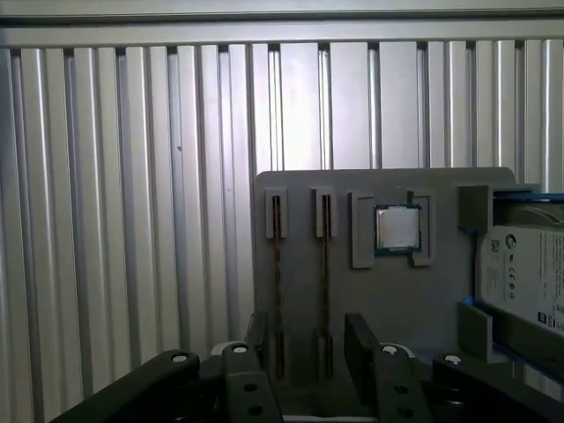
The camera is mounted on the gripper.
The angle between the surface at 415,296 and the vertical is 90 degrees.
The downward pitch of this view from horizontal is 87 degrees.
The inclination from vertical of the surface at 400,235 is 88 degrees.
